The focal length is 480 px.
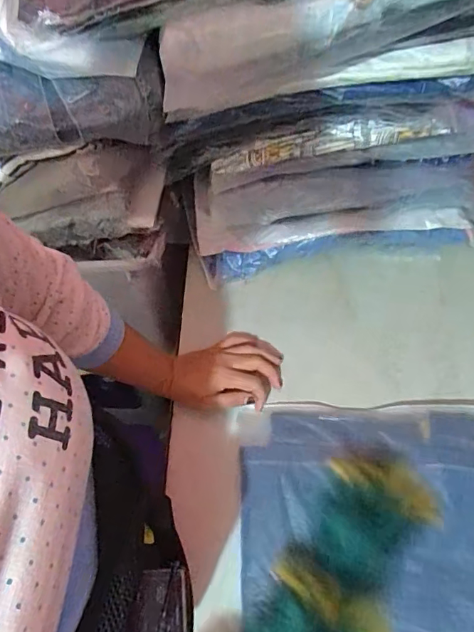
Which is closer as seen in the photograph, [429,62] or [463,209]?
[429,62]

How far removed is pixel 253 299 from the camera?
0.66 meters

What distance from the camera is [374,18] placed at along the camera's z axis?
471 millimetres

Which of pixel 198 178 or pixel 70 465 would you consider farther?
pixel 198 178

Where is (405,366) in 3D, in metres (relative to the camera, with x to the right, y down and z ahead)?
(0.211, 0.070, 0.631)

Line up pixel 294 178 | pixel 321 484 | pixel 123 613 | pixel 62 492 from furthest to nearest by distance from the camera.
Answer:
1. pixel 294 178
2. pixel 321 484
3. pixel 123 613
4. pixel 62 492

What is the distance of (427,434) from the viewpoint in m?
0.54

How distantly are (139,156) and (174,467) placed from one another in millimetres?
380

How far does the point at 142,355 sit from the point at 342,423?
24.4cm

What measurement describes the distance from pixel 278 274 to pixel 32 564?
520 millimetres

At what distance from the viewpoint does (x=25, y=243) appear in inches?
14.91

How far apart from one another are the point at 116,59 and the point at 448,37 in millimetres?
331

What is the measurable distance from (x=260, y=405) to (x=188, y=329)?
0.15 meters

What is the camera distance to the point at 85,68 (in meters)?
0.53

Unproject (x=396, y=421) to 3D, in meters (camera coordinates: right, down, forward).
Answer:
(0.179, 0.125, 0.556)

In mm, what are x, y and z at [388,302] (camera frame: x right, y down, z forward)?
(199, -12, 668)

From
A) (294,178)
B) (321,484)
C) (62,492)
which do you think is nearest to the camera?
(62,492)

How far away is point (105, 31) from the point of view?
1.718 feet

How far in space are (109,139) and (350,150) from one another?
289 mm

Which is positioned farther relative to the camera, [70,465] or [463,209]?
[463,209]

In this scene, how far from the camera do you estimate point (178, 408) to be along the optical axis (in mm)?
560

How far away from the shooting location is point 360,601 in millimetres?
434

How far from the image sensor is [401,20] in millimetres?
479
